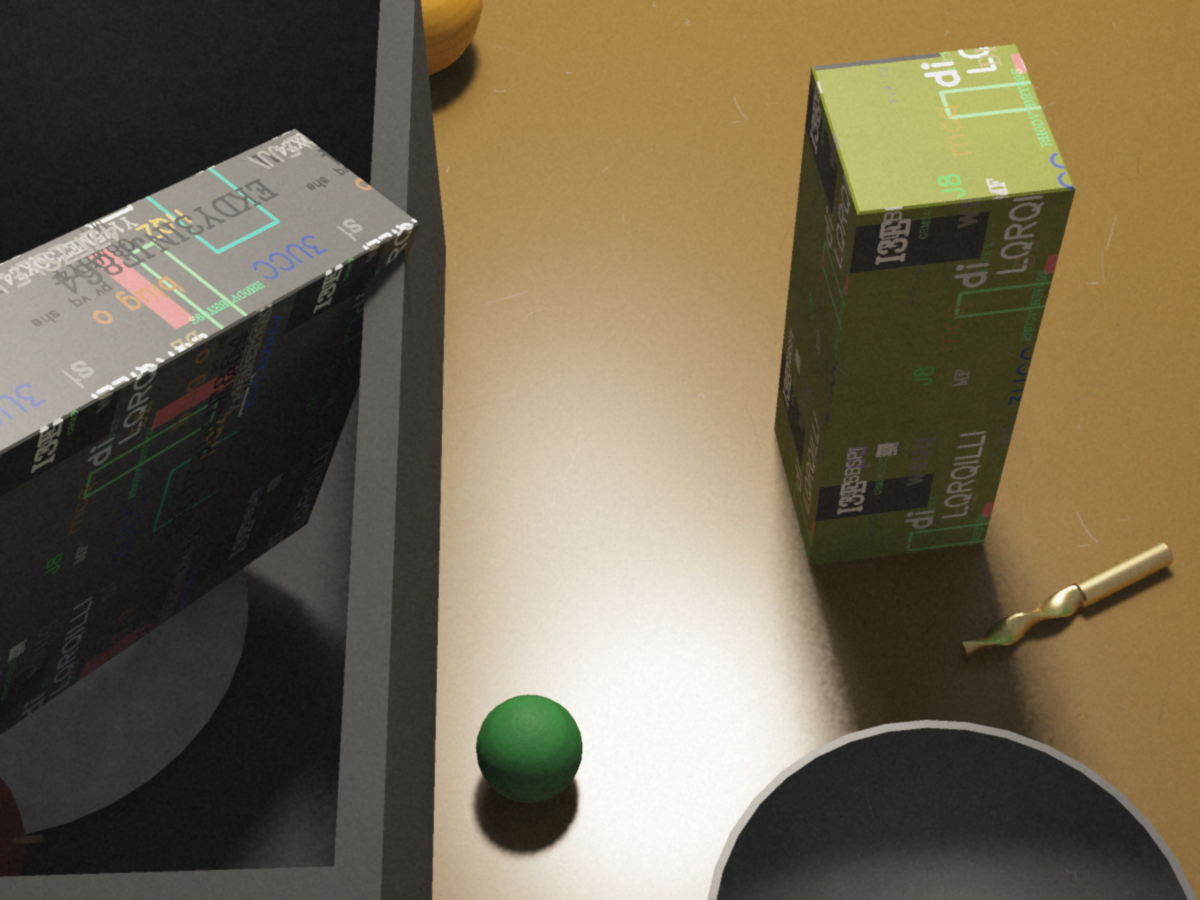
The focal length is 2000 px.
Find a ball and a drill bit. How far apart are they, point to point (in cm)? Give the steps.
Ball: at (529, 748), depth: about 72.2 cm
Drill bit: at (1073, 598), depth: about 79.4 cm
Gap in the image plane: about 21.9 cm
Depth gap = 79.4 - 72.2 = 7.2 cm
Distance = sqrt(gap in the image plane^2 + depth gap^2) = sqrt(21.9^2 + 7.2^2) = 23.1 cm
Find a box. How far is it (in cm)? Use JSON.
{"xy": [914, 296], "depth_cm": 68.6}
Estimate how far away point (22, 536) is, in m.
0.59
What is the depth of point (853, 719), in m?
0.77
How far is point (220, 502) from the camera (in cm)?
69.8
